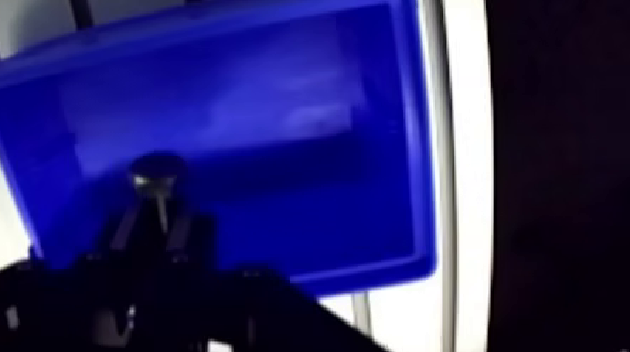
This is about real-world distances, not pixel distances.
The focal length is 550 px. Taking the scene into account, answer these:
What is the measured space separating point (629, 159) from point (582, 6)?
47.4 centimetres

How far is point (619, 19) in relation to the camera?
1184 mm

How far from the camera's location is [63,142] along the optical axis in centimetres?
22.5

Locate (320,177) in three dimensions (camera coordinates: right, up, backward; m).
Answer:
(0.003, -0.001, -0.248)

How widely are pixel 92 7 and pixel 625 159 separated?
1503 millimetres

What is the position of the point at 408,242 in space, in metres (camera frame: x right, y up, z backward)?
(0.035, -0.024, -0.198)

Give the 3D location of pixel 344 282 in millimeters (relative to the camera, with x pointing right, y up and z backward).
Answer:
(11, -38, -192)

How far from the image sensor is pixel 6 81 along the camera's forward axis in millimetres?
153

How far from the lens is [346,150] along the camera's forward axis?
0.804 ft

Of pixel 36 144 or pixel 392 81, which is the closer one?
pixel 392 81

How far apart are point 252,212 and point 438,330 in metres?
0.138

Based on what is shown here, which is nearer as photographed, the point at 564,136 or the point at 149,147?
the point at 149,147

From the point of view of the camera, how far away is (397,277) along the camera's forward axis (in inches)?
7.52

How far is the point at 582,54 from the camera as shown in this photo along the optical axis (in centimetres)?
121.2

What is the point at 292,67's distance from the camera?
0.228 metres

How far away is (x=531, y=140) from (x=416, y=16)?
4.085ft

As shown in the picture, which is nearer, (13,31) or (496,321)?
(13,31)

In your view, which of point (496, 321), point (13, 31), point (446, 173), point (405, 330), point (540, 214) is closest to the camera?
point (13, 31)

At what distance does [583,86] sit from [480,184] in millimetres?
1178

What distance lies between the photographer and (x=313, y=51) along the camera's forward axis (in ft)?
0.740

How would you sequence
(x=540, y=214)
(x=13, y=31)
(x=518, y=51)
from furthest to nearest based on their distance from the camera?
(x=540, y=214) > (x=518, y=51) > (x=13, y=31)

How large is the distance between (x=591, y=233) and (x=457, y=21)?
56.69 inches

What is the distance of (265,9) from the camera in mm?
151
